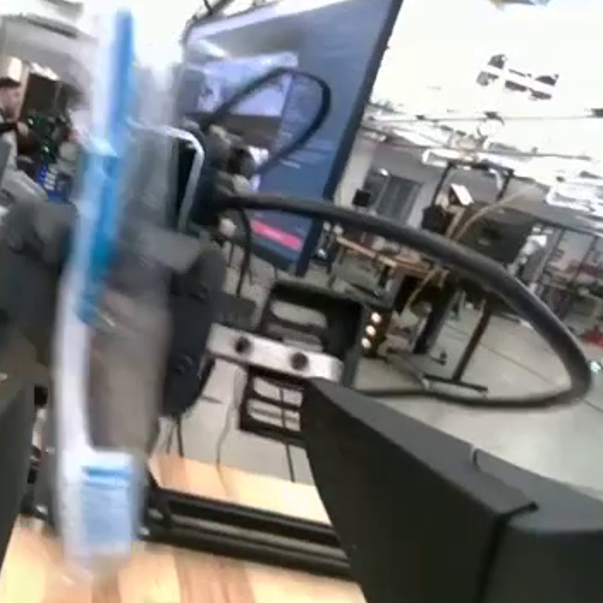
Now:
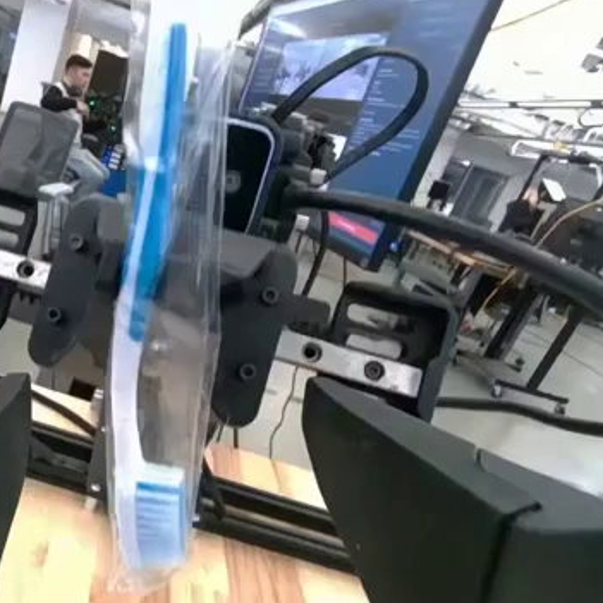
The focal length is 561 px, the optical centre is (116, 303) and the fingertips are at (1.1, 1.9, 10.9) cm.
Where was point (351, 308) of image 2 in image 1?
[277, 305]
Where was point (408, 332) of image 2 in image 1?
[327, 325]
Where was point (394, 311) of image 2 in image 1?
[315, 307]
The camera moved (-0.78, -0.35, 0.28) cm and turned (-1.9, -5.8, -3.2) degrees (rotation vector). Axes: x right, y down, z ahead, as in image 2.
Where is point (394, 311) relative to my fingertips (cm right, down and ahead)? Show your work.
In image 1: (315, 307)
Lens distortion: too large to triangulate
Depth: about 19.2 cm
Right of the camera = (x - centre x) * depth / focal length = (394 - 116) * 19.2 / 561 = 9.5 cm
Down from the camera = (y - centre y) * depth / focal length = (311 - 303) * 19.2 / 561 = 0.3 cm
Offset = (right, down, depth) - fingertips = (9.5, 0.3, 19.2) - (1.1, 1.9, 10.9) = (8.4, -1.6, 8.3) cm
Is that point where the fingertips would close? no
